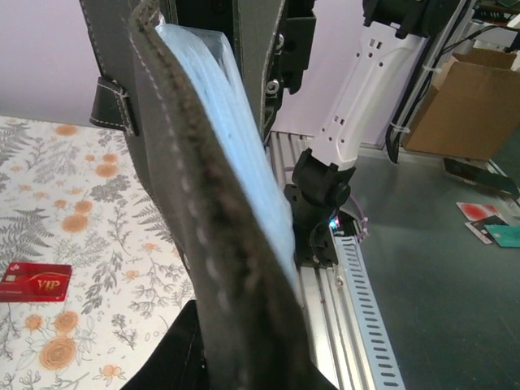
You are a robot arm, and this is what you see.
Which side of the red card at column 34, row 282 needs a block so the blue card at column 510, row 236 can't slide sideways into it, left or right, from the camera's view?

right

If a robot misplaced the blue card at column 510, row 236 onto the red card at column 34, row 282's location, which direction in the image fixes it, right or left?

right

